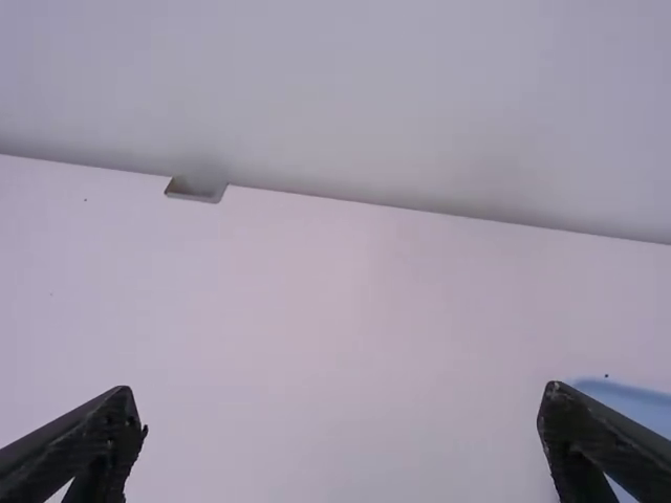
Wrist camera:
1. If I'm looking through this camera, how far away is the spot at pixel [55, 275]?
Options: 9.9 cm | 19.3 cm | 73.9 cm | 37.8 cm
37.8 cm
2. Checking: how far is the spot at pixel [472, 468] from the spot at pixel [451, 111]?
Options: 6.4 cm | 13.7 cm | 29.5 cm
29.5 cm
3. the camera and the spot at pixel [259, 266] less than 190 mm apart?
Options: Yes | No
No
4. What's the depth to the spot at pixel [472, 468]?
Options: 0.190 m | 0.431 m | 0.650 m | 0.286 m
0.286 m
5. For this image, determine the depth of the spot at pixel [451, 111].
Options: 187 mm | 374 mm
374 mm
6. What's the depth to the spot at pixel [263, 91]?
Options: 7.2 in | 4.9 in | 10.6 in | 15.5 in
15.5 in
